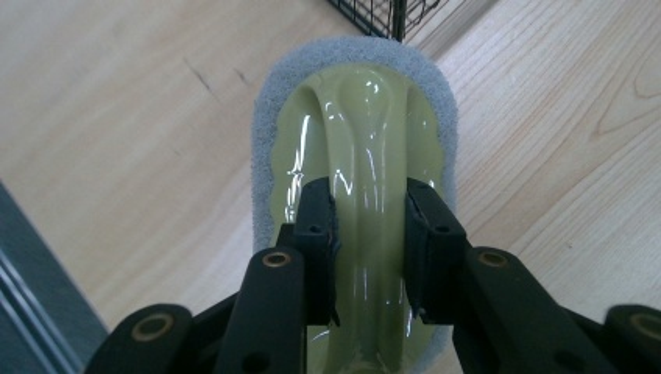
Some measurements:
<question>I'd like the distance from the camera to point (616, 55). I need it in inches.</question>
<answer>7.0 in</answer>
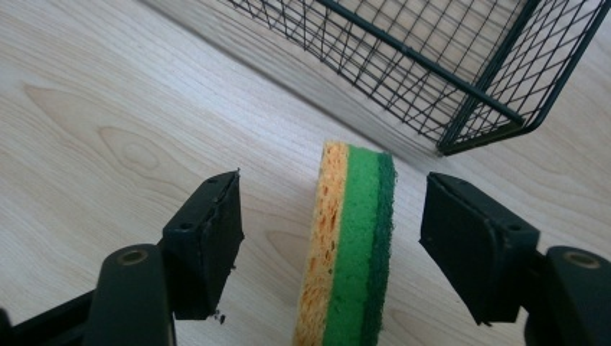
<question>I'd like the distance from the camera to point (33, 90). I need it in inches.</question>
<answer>8.0 in</answer>
